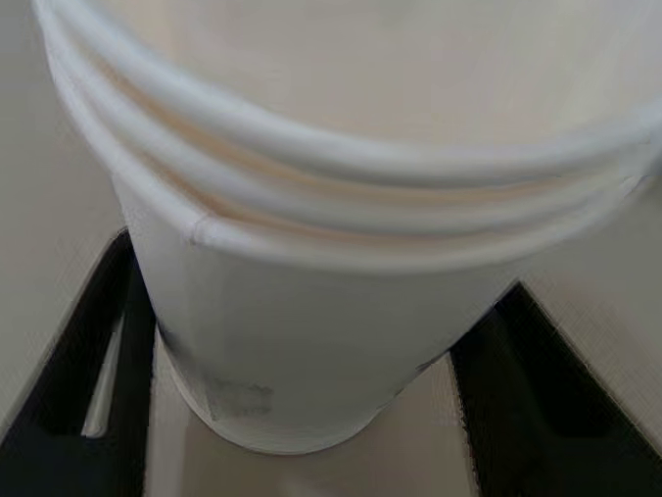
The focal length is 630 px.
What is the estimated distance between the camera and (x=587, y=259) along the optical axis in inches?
7.43

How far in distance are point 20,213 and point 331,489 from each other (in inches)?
4.13

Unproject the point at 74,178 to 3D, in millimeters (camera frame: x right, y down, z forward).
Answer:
(-71, -19, 169)

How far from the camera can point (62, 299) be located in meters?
0.149

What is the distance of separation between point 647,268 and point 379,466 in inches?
3.97

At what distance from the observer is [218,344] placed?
0.092 m

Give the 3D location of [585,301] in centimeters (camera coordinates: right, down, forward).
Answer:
(6.7, 1.4, 18.0)

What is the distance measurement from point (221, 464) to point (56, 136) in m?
0.105

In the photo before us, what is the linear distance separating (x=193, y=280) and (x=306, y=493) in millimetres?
77

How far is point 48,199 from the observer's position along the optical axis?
16.3 centimetres

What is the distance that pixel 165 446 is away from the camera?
13.5 centimetres

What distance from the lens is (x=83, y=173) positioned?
171 millimetres

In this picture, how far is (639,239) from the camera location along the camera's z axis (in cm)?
19.7

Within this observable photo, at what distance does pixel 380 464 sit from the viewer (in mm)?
143

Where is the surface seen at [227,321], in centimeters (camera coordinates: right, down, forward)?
(-1.4, 0.9, 8.3)

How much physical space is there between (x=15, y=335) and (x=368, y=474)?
8.7 centimetres

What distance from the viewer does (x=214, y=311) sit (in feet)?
0.269

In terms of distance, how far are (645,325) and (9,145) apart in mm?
180
